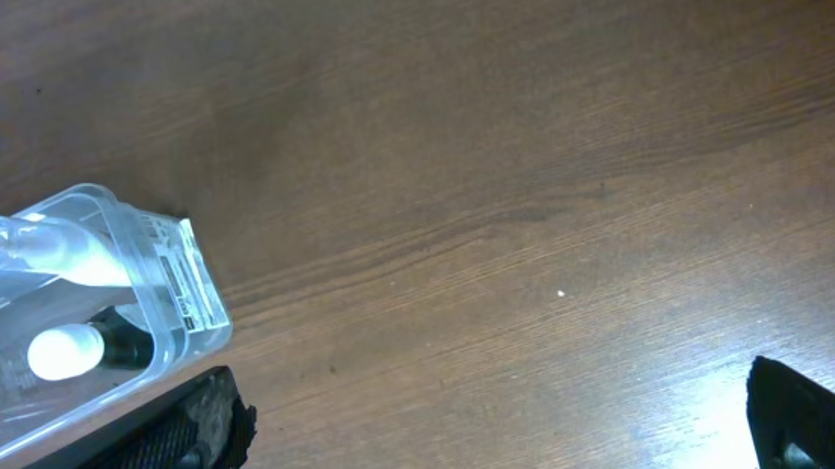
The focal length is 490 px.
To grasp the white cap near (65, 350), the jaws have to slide left.
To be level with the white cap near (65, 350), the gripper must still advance 15.0 centimetres.
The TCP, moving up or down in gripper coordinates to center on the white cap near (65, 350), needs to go 11.7 centimetres down.
